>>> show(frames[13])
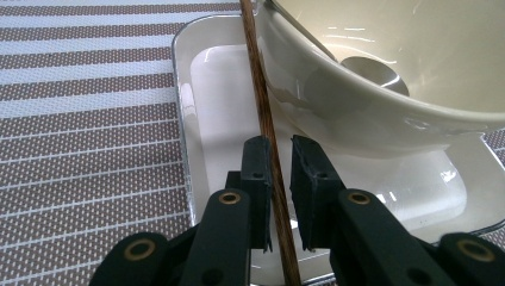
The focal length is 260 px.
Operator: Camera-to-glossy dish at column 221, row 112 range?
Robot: About 14.2 cm from the camera.
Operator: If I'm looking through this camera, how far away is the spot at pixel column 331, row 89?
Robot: Roughly 8.0 cm.
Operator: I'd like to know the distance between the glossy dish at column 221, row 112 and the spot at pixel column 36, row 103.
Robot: It comes to 9.5 cm.
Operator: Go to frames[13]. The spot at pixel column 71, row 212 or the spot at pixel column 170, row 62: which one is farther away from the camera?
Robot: Probably the spot at pixel column 170, row 62.
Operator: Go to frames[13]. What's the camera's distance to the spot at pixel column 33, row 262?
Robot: The camera is 9.8 cm from the spot at pixel column 33, row 262.
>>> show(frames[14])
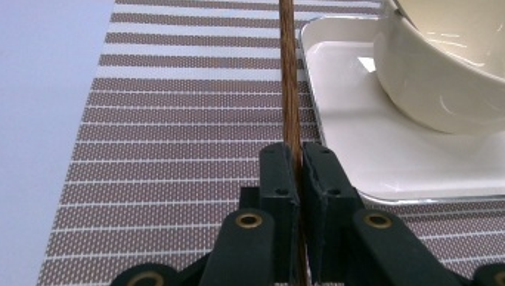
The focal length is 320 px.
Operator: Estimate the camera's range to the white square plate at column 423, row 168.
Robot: 18.6 cm, roughly.
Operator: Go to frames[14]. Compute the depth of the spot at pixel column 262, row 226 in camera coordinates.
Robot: Roughly 6.8 cm from the viewpoint.
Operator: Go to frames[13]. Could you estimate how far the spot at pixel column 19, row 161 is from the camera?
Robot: About 11.7 cm.
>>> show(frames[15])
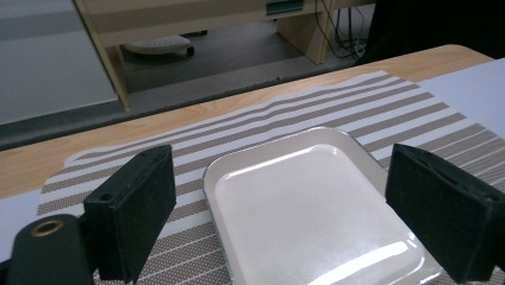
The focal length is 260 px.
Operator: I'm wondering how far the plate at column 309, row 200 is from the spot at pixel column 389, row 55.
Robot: My estimate is 137.8 cm.
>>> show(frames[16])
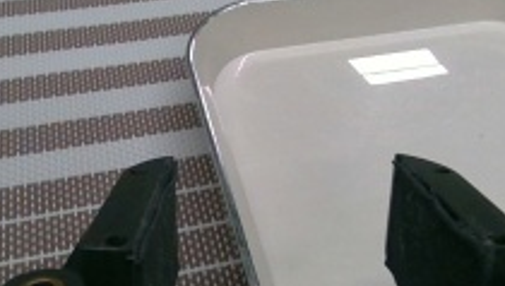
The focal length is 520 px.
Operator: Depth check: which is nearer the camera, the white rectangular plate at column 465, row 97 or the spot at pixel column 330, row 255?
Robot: The spot at pixel column 330, row 255 sits closer.
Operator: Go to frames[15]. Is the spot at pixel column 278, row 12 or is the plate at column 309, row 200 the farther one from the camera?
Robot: The spot at pixel column 278, row 12 is deeper.
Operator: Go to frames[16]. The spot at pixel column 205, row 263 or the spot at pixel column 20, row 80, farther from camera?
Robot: The more distant is the spot at pixel column 20, row 80.
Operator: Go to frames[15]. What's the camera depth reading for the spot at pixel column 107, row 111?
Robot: Maybe 125.5 cm.
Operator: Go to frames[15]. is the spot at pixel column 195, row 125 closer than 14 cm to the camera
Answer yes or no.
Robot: No
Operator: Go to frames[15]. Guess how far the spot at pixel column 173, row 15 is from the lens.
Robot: 113.1 cm, roughly.
